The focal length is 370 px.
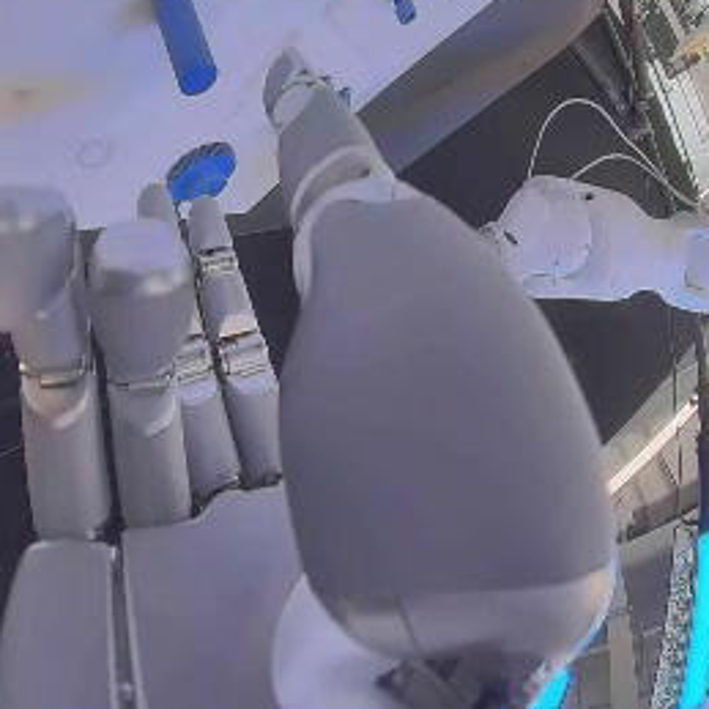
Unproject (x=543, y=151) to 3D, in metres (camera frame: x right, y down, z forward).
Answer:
(0.387, -0.304, 0.639)

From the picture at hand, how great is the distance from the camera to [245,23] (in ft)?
0.517

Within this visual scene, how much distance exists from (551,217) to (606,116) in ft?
1.766

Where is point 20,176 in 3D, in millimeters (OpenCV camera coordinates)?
(-190, -73, 143)

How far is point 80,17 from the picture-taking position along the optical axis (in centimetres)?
9.3

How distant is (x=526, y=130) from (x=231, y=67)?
2.160 ft

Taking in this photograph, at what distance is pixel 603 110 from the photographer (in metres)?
0.594

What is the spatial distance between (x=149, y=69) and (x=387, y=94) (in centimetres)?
27.1

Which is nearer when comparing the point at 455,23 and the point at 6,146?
the point at 6,146

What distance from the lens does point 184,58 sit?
10.5 centimetres

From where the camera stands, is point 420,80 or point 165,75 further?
point 420,80

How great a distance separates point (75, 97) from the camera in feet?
0.414

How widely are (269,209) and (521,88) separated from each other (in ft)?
1.804

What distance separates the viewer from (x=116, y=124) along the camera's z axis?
0.164m

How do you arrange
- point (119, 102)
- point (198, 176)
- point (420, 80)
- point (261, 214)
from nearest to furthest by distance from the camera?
point (119, 102), point (198, 176), point (420, 80), point (261, 214)

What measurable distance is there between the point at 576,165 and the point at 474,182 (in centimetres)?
21.3

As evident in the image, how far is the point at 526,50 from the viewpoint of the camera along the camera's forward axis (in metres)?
0.457

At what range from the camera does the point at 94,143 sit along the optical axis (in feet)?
0.541

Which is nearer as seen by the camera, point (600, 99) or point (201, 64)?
point (201, 64)

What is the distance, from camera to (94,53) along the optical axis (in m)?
0.113

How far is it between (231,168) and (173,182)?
5.0 cm

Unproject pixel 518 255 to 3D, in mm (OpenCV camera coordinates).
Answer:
(147, -65, 308)

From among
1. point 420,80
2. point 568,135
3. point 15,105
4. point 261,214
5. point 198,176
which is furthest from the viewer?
point 568,135
